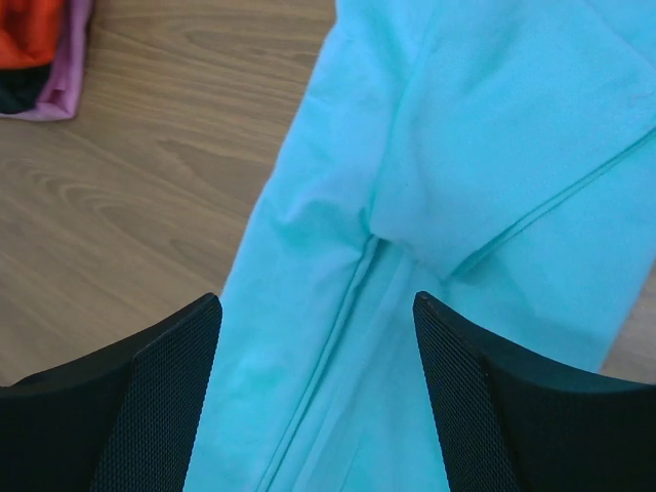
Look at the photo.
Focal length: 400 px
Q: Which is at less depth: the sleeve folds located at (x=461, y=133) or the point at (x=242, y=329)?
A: sleeve folds located at (x=461, y=133)
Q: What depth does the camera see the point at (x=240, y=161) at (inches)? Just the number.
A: 12.1
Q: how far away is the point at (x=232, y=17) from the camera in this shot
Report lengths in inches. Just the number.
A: 12.6
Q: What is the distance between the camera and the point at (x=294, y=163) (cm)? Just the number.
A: 28.7
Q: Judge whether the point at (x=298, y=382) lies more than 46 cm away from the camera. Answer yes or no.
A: no
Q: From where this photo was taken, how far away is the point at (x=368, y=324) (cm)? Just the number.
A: 25.7
